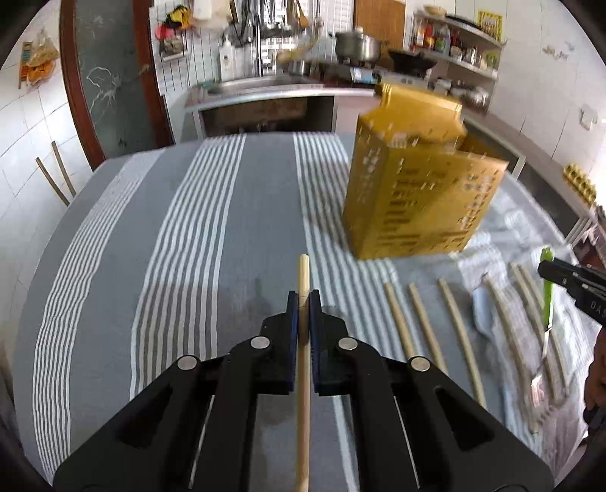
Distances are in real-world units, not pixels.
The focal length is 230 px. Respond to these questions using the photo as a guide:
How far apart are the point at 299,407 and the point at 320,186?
27.5 centimetres

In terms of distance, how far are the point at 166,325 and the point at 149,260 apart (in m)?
0.09

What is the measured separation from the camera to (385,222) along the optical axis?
20.4cm

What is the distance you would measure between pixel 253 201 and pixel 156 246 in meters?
0.13

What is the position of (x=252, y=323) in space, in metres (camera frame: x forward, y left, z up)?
(0.187, 0.043, -0.069)

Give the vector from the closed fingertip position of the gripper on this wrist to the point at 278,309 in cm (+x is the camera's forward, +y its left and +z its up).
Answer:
(6.8, 2.0, -2.4)

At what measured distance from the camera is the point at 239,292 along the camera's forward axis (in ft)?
0.68

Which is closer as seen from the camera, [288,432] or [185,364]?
[185,364]

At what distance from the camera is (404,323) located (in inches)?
7.39

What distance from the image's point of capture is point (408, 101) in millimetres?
185

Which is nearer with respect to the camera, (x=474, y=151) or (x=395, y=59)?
(x=474, y=151)

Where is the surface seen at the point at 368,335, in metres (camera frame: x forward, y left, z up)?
(0.184, -0.056, -0.081)

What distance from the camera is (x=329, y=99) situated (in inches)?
34.31

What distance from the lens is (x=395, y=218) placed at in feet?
0.65

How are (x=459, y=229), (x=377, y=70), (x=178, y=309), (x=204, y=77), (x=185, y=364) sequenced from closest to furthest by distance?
1. (x=185, y=364)
2. (x=178, y=309)
3. (x=459, y=229)
4. (x=377, y=70)
5. (x=204, y=77)

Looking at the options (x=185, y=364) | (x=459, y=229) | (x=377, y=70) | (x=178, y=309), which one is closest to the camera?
(x=185, y=364)

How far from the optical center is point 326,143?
1.316ft

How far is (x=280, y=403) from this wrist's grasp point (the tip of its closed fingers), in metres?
0.09

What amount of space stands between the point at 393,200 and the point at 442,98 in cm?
14.2

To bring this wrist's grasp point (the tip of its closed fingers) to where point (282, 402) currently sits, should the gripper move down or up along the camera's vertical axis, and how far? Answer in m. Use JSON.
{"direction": "down", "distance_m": 0.086}

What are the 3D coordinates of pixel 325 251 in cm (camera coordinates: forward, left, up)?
(24.4, -2.4, -1.0)

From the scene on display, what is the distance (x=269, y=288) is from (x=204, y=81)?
1.36 meters

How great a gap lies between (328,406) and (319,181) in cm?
27.6

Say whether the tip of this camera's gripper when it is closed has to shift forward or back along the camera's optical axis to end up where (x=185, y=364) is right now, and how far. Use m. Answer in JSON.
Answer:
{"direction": "back", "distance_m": 0.070}

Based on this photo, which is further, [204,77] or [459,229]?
[204,77]

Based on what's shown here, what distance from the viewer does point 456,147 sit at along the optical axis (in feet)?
0.73

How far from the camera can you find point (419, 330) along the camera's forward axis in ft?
0.61
